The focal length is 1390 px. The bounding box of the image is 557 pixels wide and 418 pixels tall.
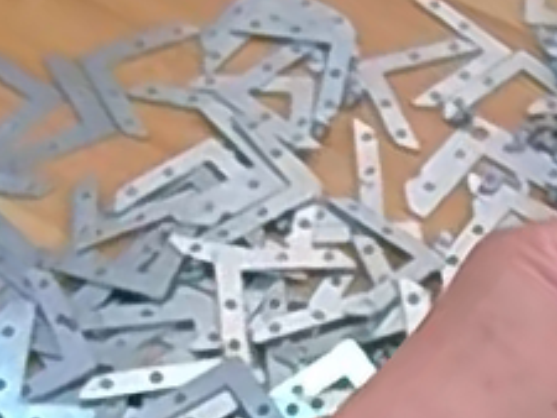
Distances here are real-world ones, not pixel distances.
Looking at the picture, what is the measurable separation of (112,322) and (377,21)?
0.512ft

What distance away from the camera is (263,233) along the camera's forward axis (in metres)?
0.428

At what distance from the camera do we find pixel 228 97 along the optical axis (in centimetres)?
46.7

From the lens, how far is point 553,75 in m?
0.475

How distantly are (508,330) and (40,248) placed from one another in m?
0.176

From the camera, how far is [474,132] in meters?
0.457

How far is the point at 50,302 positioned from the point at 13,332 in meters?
0.014

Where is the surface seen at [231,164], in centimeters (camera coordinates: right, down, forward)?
(-1.5, -1.4, 44.6)

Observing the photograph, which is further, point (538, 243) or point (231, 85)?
point (231, 85)

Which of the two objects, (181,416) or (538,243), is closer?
(538,243)

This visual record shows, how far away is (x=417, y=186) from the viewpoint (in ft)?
1.449

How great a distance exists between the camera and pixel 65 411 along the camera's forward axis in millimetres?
386

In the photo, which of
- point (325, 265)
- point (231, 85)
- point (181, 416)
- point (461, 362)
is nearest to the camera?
point (461, 362)

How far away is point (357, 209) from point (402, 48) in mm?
76

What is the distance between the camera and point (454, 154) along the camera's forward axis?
0.451 metres

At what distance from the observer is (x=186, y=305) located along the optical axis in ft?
1.340

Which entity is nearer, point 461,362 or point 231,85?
point 461,362

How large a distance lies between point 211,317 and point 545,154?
12.6cm

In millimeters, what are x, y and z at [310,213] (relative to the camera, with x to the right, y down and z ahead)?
(10, 2, 434)

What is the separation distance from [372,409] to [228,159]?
0.541 feet

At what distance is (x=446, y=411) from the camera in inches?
11.47

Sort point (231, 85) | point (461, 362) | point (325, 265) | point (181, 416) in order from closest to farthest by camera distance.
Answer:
1. point (461, 362)
2. point (181, 416)
3. point (325, 265)
4. point (231, 85)

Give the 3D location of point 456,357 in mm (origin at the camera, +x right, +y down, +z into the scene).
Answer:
(38, 32, 297)
